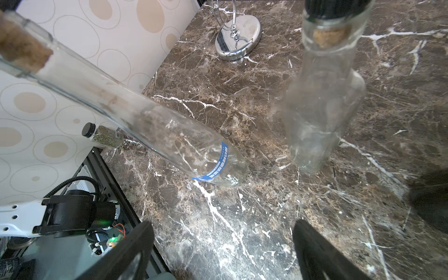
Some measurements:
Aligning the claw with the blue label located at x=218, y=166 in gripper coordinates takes 0.8 cm left and 3.3 cm down.
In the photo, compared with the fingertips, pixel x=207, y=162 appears higher.
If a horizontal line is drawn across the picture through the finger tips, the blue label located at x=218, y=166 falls above it.
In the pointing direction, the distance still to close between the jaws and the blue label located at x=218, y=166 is 10.6 cm.
